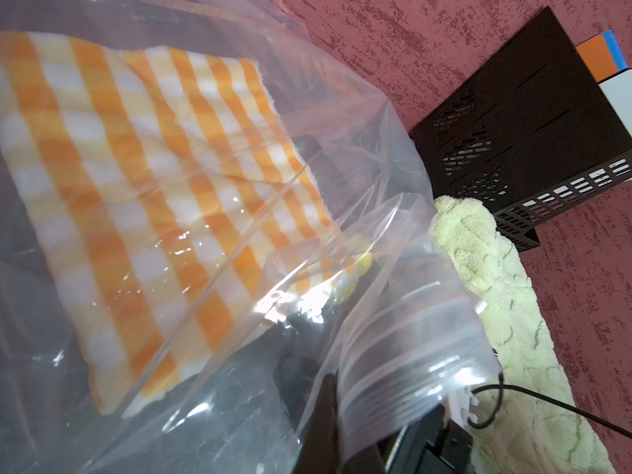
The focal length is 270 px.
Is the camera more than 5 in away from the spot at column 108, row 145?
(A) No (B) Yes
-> B
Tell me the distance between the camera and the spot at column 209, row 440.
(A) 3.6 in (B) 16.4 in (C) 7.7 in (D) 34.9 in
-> C
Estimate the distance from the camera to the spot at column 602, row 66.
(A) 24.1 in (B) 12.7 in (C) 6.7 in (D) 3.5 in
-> B
